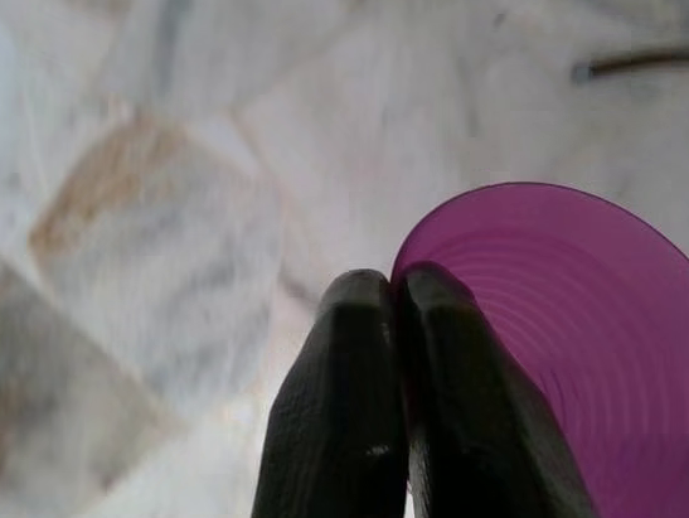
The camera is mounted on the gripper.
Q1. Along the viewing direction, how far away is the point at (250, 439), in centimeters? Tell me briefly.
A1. 68.8 centimeters, roughly.

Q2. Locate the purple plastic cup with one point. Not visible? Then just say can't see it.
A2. (576, 353)

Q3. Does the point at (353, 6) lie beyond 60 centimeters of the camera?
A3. Yes

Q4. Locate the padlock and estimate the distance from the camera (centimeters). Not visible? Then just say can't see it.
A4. can't see it

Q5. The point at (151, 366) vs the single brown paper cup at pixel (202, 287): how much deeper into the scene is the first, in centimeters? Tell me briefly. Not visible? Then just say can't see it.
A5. can't see it

